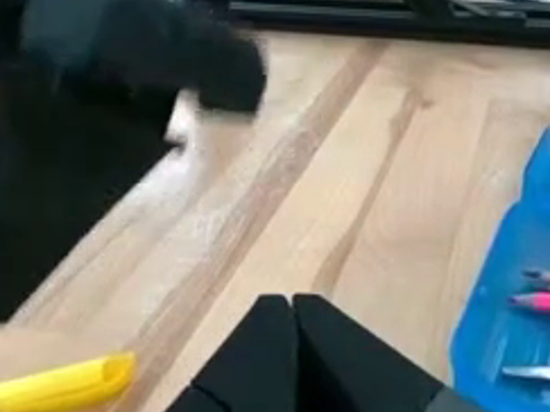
**Tell me the distance from the viewpoint to the spot at (462, 55). Tell me briefly.**
It's 60.8 centimetres away.

**What's the z-distance of the spot at (467, 352) from the camera? Tell me briefly.**
Approximately 25.8 centimetres.

**Which object, the spot at (548, 354) or the spot at (478, 114), has more distance to the camera? Tell me briefly.**
I think the spot at (478, 114).

**what depth is the spot at (342, 213) at
Tell me briefly.**
Depth: 39.0 centimetres.

**camera to the spot at (428, 150) distance pls
Tell me briefly.**
45.4 centimetres or so.

**I want to know how far the spot at (517, 16) is from the camera. Tell me briefly.**
Close to 62.6 centimetres.

**How far off is the spot at (517, 16) from the spot at (548, 354)? Tell me briefly.**
I'd say 40.9 centimetres.

